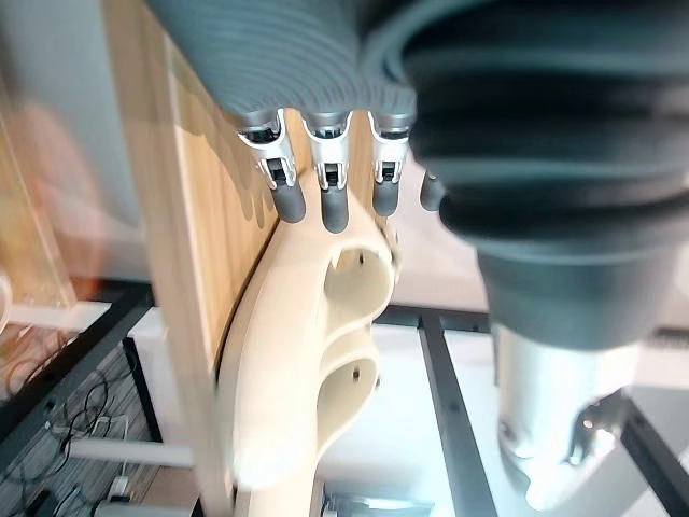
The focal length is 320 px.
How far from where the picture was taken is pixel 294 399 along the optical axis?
0.426 ft

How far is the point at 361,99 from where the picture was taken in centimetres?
7.4

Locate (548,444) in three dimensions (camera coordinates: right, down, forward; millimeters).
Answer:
(58, 52, 96)

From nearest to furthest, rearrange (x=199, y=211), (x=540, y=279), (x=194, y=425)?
(x=540, y=279) → (x=199, y=211) → (x=194, y=425)

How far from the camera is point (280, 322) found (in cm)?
13.5

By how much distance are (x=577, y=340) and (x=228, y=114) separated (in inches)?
3.30

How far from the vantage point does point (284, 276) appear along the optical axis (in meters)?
0.145

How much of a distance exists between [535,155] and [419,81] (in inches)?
1.02

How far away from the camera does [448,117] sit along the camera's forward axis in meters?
0.049

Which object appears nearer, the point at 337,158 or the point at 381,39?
the point at 381,39

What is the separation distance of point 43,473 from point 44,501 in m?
0.088

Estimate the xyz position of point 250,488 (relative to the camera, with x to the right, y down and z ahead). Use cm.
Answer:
(-3.8, 8.2, 12.1)

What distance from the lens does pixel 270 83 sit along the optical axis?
0.067 metres

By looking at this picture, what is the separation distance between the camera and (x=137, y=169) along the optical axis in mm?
68

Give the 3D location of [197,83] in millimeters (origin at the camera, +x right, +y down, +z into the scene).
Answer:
(-32, -38, 67)

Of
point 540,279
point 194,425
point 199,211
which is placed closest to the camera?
point 540,279

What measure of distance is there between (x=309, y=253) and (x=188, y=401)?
0.268 feet

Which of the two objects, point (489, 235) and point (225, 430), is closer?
point (489, 235)

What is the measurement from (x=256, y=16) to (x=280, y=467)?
0.137m

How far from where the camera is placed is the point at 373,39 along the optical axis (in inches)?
2.10

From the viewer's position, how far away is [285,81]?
6.6 cm

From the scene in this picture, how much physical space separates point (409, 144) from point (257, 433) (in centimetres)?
10.4

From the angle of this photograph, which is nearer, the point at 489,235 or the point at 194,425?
the point at 489,235
